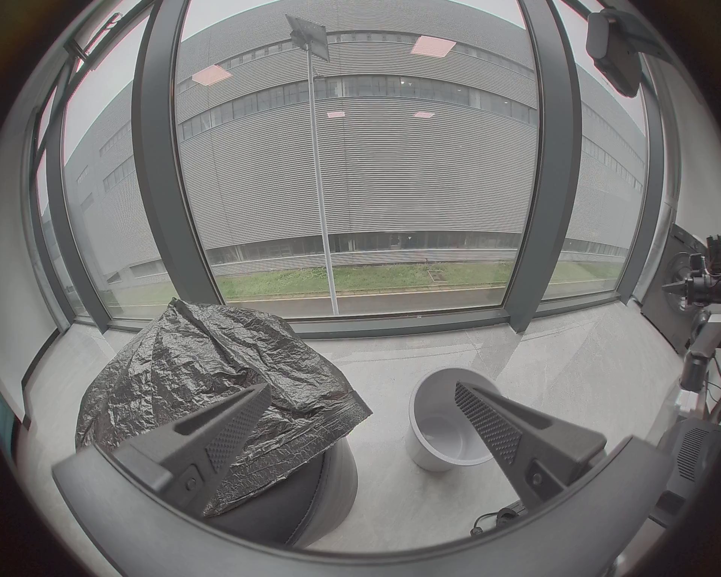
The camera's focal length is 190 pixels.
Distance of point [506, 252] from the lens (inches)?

Point [506, 252] sits about 29.0 in away.

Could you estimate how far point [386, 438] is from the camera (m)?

It's about 0.482 m away.

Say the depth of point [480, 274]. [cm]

Roughly 79.1 cm from the viewpoint.

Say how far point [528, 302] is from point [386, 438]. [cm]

About 79.8 cm, straight-line.

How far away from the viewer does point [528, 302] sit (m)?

Around 0.699 m.

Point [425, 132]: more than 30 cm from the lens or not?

yes

